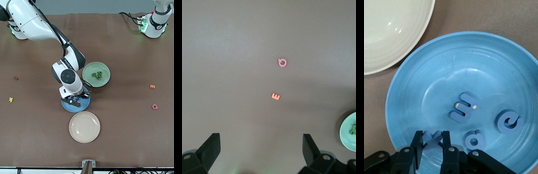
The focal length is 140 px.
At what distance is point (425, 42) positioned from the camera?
0.179 m

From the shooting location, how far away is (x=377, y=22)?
0.173 meters

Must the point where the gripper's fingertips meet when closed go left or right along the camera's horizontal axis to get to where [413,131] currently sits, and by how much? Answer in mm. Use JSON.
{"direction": "left", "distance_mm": 29}

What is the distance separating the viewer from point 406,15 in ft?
0.558

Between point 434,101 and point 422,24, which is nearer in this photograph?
point 422,24

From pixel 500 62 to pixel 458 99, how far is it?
69 mm

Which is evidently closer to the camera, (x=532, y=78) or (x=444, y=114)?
(x=532, y=78)

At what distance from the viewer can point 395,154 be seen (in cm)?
11.6

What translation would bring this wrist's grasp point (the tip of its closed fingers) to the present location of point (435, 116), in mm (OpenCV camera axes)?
(0, -20, 28)

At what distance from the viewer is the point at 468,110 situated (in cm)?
18.0

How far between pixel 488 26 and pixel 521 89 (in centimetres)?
8.6

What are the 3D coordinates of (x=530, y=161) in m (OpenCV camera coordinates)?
(0.096, 0.091, 0.174)

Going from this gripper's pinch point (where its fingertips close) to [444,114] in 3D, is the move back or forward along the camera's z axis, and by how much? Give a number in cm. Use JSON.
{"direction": "forward", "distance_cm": 2.8}

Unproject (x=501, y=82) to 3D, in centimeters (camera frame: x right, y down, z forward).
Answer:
(6.3, -0.6, 17.9)

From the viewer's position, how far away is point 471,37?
154 mm

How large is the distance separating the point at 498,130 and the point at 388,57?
0.558ft

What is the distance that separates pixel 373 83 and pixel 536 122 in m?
0.219

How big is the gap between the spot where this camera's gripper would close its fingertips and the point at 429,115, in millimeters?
36

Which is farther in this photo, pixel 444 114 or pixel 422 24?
pixel 444 114

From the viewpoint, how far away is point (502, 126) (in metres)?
0.183

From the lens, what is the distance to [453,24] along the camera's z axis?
6.87 inches

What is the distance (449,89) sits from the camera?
184 millimetres

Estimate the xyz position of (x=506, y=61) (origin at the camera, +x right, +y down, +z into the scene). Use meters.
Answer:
(0.065, -0.030, 0.168)

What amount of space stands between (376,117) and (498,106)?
0.174 m

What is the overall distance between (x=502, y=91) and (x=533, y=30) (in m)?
0.082
